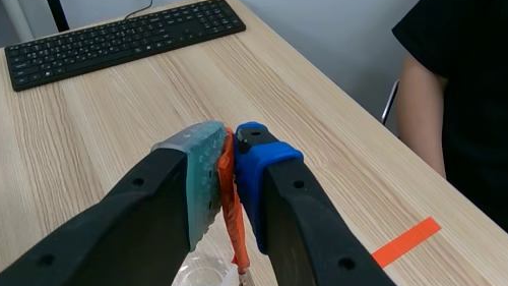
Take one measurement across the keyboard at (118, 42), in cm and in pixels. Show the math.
True size ~ 41.8 cm
Opposite edges: (9, 70), (234, 13)
Size in pixels = sqrt((234 - 9)**2 + (70 - 13)**2) = 232 px
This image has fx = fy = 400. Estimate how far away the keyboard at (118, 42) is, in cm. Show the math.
Depth = focal length * true size / size in pixels = 400 * 41.8 / 232 = 72.1 cm
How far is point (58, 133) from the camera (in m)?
0.583
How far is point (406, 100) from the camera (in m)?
0.731
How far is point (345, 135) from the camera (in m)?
0.599
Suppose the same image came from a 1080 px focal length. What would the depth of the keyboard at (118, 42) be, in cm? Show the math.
Depth = focal length * true size / size in pixels = 1080 * 41.8 / 232 = 194.6 cm
